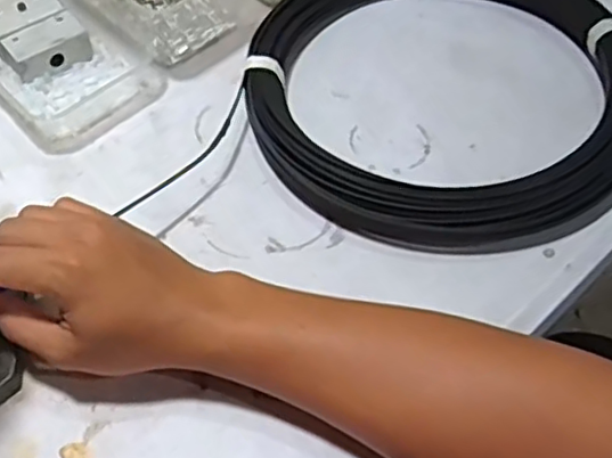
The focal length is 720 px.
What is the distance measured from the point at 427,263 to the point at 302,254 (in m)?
0.08

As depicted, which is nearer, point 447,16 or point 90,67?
point 90,67

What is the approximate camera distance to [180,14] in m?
0.60

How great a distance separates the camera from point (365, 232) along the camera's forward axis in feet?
1.62

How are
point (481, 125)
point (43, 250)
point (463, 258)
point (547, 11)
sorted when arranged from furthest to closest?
point (547, 11)
point (481, 125)
point (463, 258)
point (43, 250)

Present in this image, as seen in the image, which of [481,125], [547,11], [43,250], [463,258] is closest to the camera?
[43,250]

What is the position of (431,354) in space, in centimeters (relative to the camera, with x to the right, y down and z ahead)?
(6.3, 6.5, 37.7)

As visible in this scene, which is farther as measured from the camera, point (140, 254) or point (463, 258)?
point (463, 258)

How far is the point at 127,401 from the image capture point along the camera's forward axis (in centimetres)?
41.7

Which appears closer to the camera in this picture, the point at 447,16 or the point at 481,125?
the point at 481,125

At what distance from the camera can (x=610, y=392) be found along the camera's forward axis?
352 mm

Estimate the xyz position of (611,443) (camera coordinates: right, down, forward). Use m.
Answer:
(0.137, 0.097, 0.338)

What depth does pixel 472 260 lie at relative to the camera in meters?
0.48

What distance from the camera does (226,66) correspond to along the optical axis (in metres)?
0.59

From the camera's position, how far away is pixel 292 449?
404 millimetres

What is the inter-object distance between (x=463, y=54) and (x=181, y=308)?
0.35 metres

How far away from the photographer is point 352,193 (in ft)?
1.60

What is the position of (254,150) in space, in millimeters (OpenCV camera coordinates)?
(-39, -58, 535)

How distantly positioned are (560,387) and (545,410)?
0.01 meters

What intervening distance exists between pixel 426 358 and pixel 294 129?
0.21 metres

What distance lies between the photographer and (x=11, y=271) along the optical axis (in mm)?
363

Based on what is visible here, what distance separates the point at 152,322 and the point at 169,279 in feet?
0.09

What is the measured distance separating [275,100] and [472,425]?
282mm
